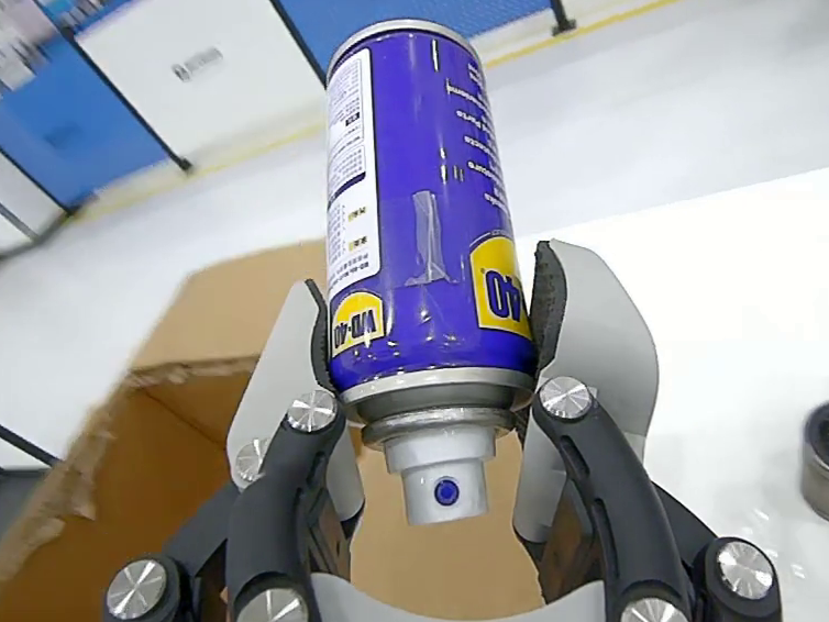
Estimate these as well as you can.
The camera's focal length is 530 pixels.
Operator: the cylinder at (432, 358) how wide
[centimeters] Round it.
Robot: approx. 4 centimeters
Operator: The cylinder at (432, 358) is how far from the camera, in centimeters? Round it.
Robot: approx. 10 centimeters
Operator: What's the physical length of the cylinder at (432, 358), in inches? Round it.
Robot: approx. 4 inches
